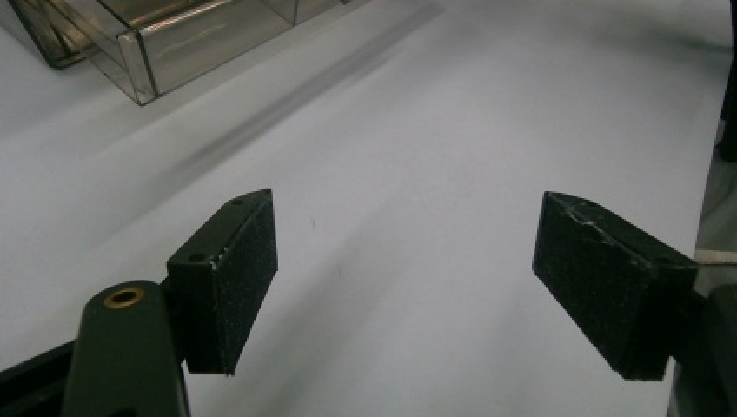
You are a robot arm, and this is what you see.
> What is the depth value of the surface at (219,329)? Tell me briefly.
The depth of the surface at (219,329) is 2.7 in.
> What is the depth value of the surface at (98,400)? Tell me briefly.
The depth of the surface at (98,400) is 1.9 in.
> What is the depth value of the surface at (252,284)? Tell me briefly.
The depth of the surface at (252,284) is 3.3 in.
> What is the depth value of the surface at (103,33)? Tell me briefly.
The depth of the surface at (103,33) is 5.0 in.
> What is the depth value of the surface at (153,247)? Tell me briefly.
The depth of the surface at (153,247) is 5.6 in.
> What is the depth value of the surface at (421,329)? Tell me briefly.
The depth of the surface at (421,329) is 5.8 in.
